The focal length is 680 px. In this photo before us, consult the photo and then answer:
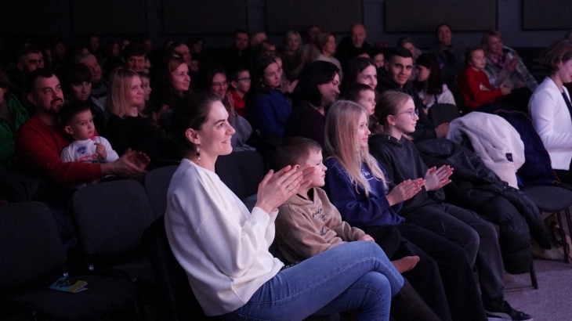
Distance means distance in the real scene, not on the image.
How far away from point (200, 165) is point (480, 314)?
5.19 feet

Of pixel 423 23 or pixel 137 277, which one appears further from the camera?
pixel 423 23

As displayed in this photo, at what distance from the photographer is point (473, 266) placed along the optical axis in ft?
11.9

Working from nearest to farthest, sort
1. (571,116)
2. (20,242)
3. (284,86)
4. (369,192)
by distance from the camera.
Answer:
(20,242)
(369,192)
(571,116)
(284,86)

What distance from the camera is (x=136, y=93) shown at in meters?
4.24

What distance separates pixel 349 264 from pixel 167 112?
2.11m

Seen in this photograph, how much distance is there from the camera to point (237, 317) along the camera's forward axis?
2242mm

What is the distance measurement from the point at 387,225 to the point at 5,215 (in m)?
1.64

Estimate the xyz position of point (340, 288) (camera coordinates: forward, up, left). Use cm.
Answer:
(238, -45, -19)

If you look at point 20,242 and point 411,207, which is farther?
point 411,207

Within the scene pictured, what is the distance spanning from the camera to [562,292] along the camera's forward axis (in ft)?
12.6

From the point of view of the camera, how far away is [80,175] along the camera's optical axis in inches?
136

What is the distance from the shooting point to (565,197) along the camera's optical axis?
14.1ft

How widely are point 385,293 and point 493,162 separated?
80.9 inches

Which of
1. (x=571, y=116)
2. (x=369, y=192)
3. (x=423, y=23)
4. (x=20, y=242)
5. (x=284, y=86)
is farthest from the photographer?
(x=423, y=23)

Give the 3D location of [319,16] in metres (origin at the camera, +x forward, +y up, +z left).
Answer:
(9.64, 2.05, -0.47)

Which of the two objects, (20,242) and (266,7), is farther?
(266,7)

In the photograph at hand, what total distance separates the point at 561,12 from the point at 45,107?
7.51 metres

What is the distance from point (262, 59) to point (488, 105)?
1.70 m

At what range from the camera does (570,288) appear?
12.8ft

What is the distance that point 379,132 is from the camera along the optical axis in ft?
12.3

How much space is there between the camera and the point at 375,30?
31.5ft

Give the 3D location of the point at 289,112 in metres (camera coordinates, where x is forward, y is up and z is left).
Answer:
(5.02, 0.35, -0.03)
